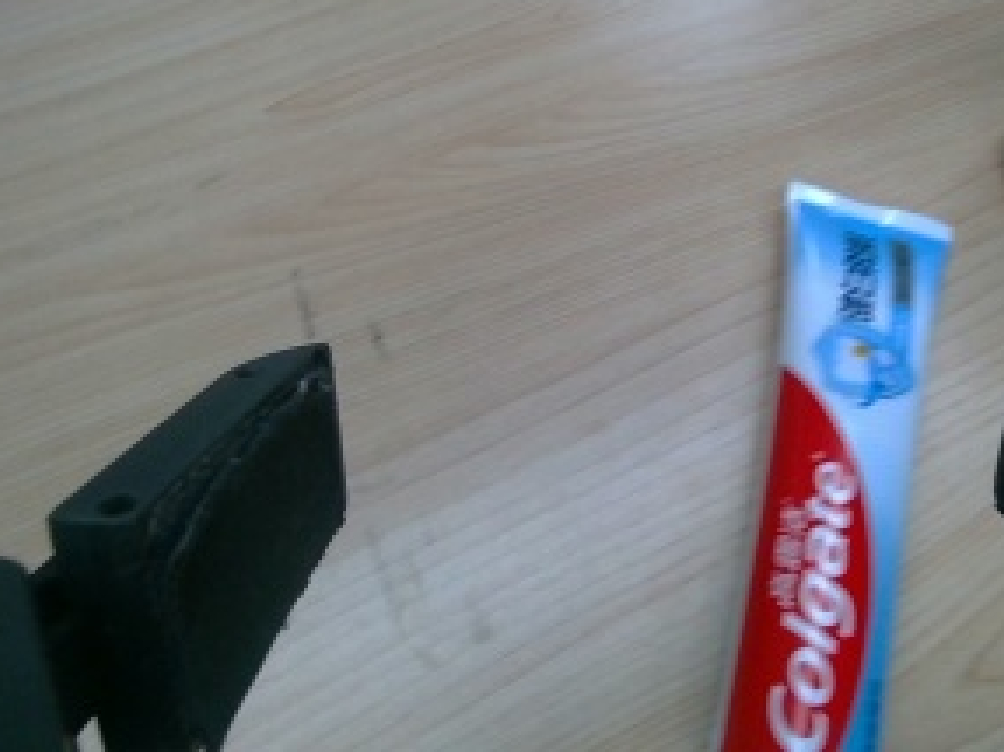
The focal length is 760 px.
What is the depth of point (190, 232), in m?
0.28
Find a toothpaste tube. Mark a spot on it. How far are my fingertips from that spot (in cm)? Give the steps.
Where the fingertips would meet: pixel (656, 383), depth ≈ 11.4 cm
Toothpaste tube: pixel (865, 253), depth ≈ 24.8 cm
Ahead = object depth - fingertip depth = 24.8 - 11.4 = 13.4 cm
Right of the fingertips ≈ 8.0 cm
Down from the fingertips ≈ -3.3 cm
Distance = √(ahead² + right² + down²) = √(13.4² + 8.0² + (-3.3)²) = 16.0 cm
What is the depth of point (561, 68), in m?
0.31
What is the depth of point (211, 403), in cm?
7.7
